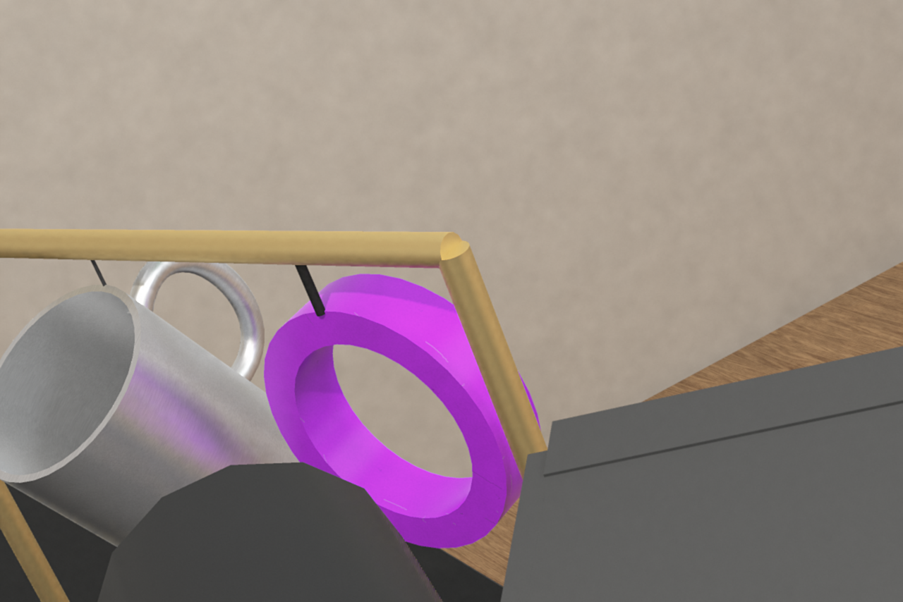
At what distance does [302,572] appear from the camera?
1.266 ft

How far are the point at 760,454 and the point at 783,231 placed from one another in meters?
2.815

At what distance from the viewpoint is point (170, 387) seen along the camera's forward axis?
2.226ft

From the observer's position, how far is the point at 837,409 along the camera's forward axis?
0.889 ft

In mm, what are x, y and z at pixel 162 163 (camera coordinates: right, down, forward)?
(-408, -195, 2614)

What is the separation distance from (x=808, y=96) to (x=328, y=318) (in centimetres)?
243.8

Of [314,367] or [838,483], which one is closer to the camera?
[838,483]

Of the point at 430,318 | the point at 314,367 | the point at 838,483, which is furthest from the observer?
the point at 314,367

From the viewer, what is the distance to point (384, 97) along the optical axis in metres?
2.706

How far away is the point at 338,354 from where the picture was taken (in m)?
2.810

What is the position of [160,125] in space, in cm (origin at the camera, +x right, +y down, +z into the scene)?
(-40.8, -24.6, 259.6)

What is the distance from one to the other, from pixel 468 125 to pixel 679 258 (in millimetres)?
445

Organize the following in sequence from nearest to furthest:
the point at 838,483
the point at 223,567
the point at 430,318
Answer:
the point at 838,483 → the point at 223,567 → the point at 430,318

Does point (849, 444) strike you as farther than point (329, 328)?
No

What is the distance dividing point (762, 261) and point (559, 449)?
2.797 meters

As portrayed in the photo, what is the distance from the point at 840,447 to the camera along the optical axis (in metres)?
0.263

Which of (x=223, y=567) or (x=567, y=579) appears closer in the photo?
(x=567, y=579)

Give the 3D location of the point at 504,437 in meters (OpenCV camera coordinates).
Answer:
(0.018, 0.046, 0.626)

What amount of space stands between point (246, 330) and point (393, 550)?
35.2 cm

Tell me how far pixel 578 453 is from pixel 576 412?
272.5 centimetres

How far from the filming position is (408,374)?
9.397 ft

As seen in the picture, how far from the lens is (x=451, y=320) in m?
0.628

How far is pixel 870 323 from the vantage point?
3.009 meters
